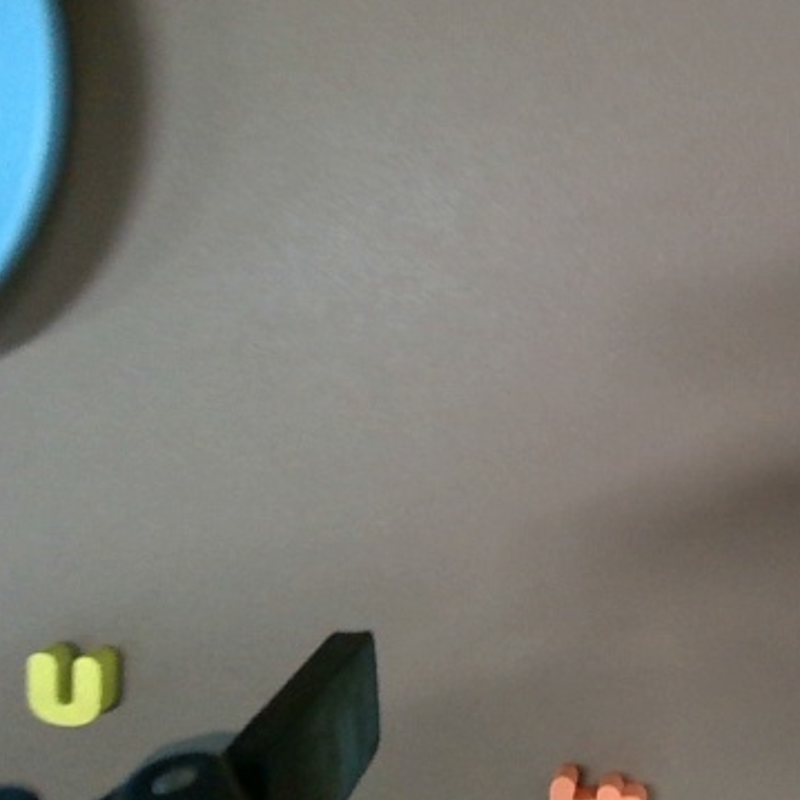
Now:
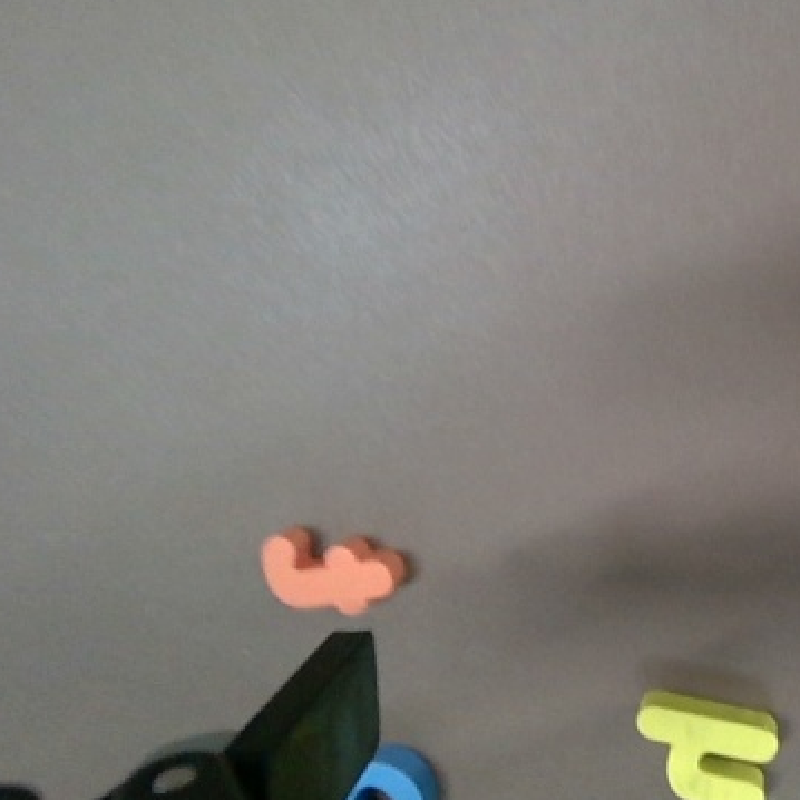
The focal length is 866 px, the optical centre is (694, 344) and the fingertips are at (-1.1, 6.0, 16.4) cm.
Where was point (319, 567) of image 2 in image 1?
[591, 799]
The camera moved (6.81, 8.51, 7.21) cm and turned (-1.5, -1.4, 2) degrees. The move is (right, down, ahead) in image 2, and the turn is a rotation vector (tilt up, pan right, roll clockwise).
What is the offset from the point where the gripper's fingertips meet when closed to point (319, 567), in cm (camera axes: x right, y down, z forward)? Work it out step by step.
Match in image 1: (591, 799)
Lens distortion: small
With the camera's turn undone = (591, 799) rotated by (1.5, 1.4, -2) degrees = (629, 772)
Shift in x = 629 - 319 = 310 px
Pixels from centre = 629 - 694 = -65 px
Depth = (focal length · move right - pixels from centre · move ahead) / shift = (866 · 6.81 - (-65) · 7.21) / 310 = (5897.46 - (-468.65)) / 310 = 6366.11 / 310 = 20.5 cm
Right of the camera = (x - centre x) · depth / focal length = (319 - 694) · 20.5 / 866 = -8.9 cm
Down from the camera = (y - centre y) · depth / focal length = (567 - 344) · 20.5 / 866 = 5.3 cm
From the fingertips = (right, down, depth) - fingertips = (-8.9, 5.3, 20.5) - (-1.1, 6.0, 16.4) = (-7.8, -0.7, 4.1) cm
Between the fingers? no
